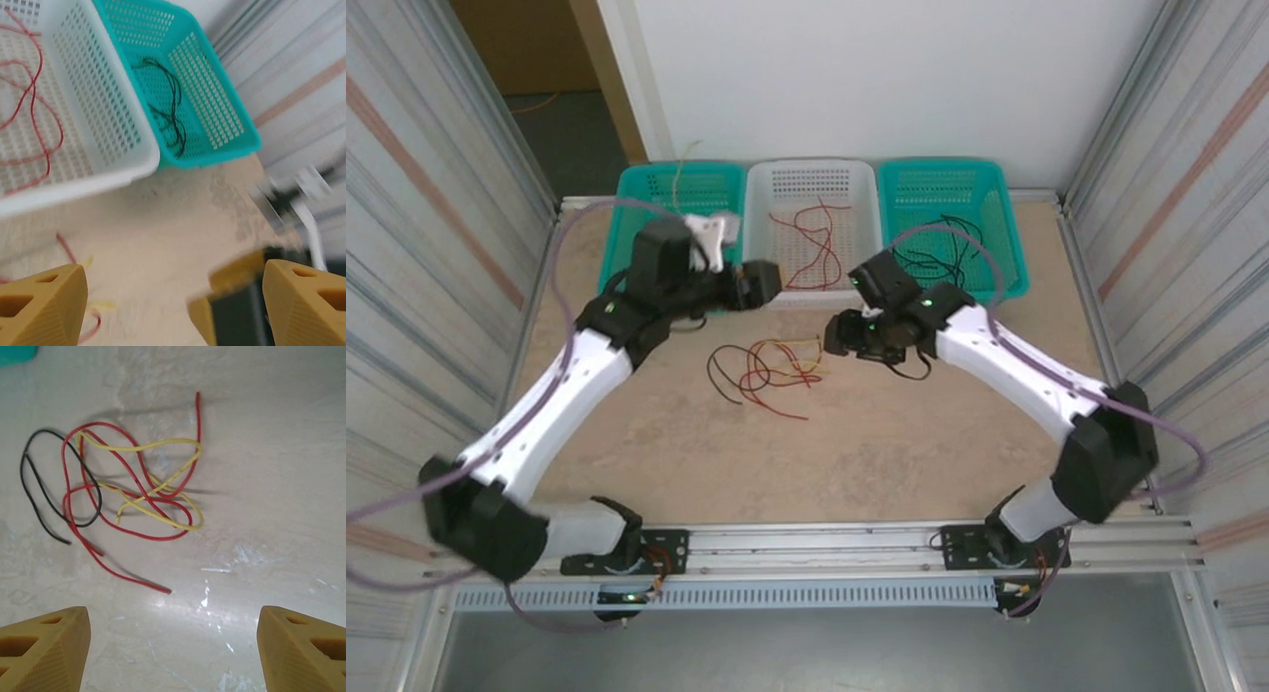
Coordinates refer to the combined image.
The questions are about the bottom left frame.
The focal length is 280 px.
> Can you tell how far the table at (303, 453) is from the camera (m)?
About 0.210 m
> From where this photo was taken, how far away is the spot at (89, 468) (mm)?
About 288 mm
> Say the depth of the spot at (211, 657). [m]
About 0.258 m
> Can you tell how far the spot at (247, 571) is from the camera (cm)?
About 23.6 cm
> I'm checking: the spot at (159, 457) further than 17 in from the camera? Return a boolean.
False
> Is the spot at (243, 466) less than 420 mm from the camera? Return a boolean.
True
